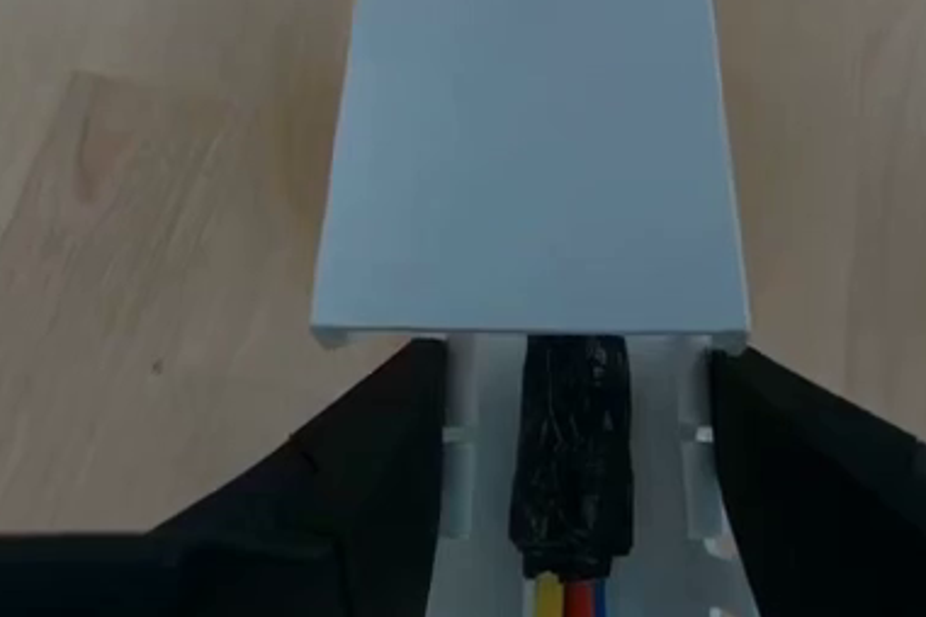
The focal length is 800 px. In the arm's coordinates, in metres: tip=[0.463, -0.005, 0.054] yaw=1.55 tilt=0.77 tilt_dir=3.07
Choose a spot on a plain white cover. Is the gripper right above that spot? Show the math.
Plain white cover: pixel (533, 202)
Spot straight below the gripper: (570, 367)
Offset right in the picture: about -0.007 m
Offset up in the picture: about 0.012 m
Picture right, in the arm's axes = (cos(yaw), sin(yaw)) = (cos(1.55), sin(1.55)) = (0.021, 1.000)
Picture up, in the arm's axes = (-sin(yaw), cos(yaw)) = (-1.000, 0.021)
Move = offset right * picture right + offset up * picture up = -0.007 * (0.021, 1.000) + 0.012 * (-1.000, 0.021) = (-0.012, -0.007) m
New position = tip + move = (0.463, -0.005) + (-0.012, -0.007) = (0.451, -0.012) m
Distance to move = sqrt((-0.012)^2 + (-0.007)^2) = 0.014 m
Lined up (within 0.02 m)? 0.014 < 0.02, so yes
